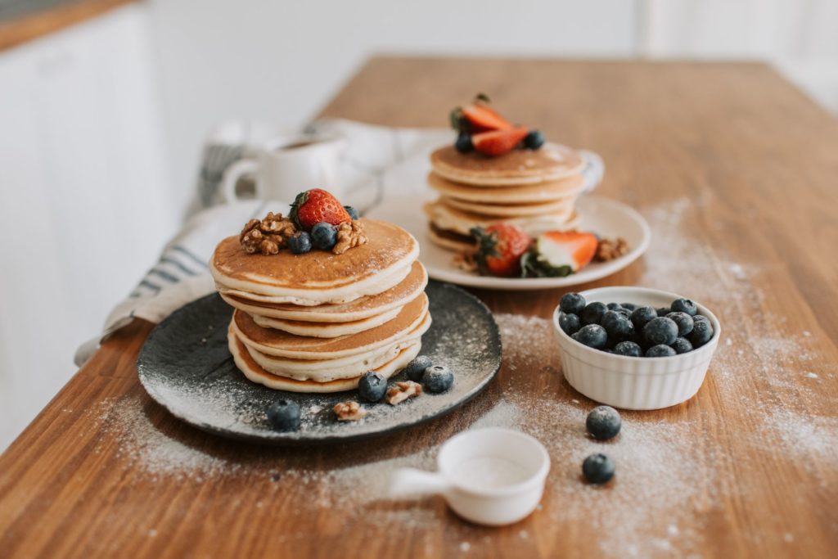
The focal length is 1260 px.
For the pancake at pixel [317, 269] versus the dark ceramic plate at pixel [242, 403], the larger object is the dark ceramic plate.
The camera depth at the white ramekin bowl is 66.3 centimetres.
A ruler laid along the white ceramic plate at pixel [592, 221] would read about 20.4 centimetres.
The estimated depth of the pancake at pixel [317, 269] from the camera is 68.6 centimetres.
A straight line from the dark ceramic plate at pixel [242, 403] to the pancake at pixel [317, 269] would be 8.2 centimetres long.
Of the dark ceramic plate at pixel [242, 403] and the white ceramic plate at pixel [592, 221], the one sitting further away is the white ceramic plate.
The real width of the white ramekin bowl is roughly 7.8 centimetres.
